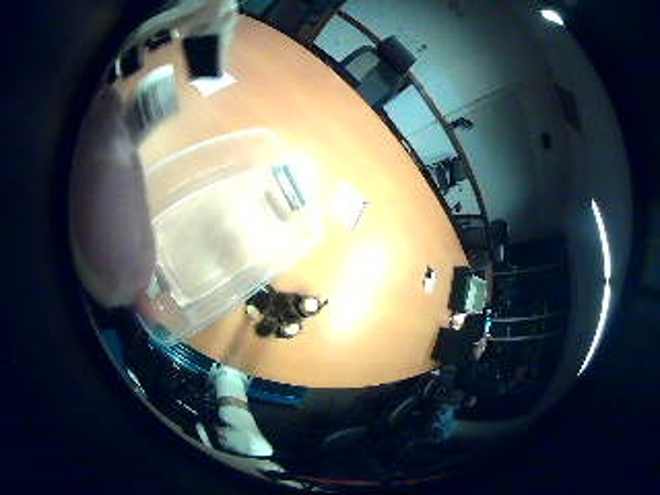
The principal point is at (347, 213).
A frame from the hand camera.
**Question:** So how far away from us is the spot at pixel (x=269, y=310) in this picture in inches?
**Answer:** ~12.4 inches

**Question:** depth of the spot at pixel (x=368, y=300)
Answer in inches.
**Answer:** ~22.9 inches

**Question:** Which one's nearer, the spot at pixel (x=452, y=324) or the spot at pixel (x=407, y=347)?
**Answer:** The spot at pixel (x=407, y=347)

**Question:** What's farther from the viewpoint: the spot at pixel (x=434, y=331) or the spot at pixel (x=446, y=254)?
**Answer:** The spot at pixel (x=446, y=254)

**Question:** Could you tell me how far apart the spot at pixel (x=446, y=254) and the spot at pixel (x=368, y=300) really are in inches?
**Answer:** ~37.3 inches

